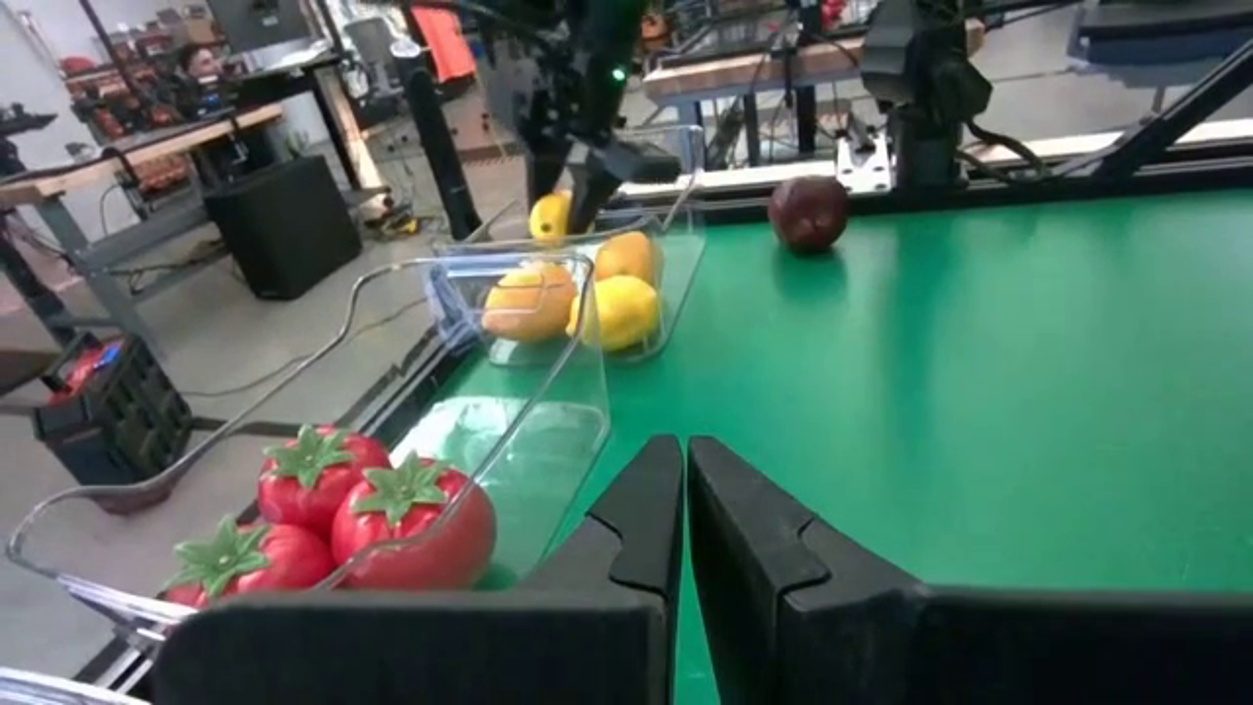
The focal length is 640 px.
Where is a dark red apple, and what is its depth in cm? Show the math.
Position in the image: (807, 212)
Endpoints: (768, 215), (846, 215)
Apparent size = 846 − 768 = 78 px
Physical size ≈ 6.4 cm
Depth = focal length × physical size ÷ apparent size = 640 × 6.4 ÷ 78 = 52.5 cm
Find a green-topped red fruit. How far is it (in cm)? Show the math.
Position in the image: (419, 506)
Endpoints: (335, 521), (494, 521)
Apparent size = 494 − 335 = 159 px
Physical size ≈ 6.9 cm
Depth = focal length × physical size ÷ apparent size = 640 × 6.9 ÷ 159 = 27.8 cm
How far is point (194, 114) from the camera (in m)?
3.452
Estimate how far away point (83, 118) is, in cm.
328.6
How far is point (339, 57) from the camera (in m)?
3.979
